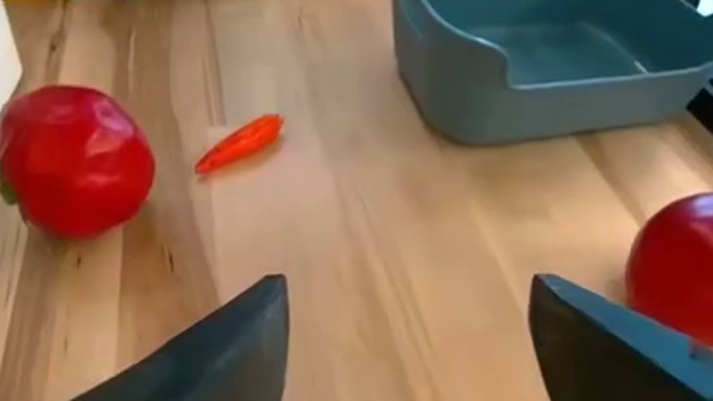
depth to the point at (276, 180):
30.4cm
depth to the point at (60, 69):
36.0cm
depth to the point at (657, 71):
38.6cm
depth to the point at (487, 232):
28.8cm
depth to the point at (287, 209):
29.0cm
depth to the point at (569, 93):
30.3cm
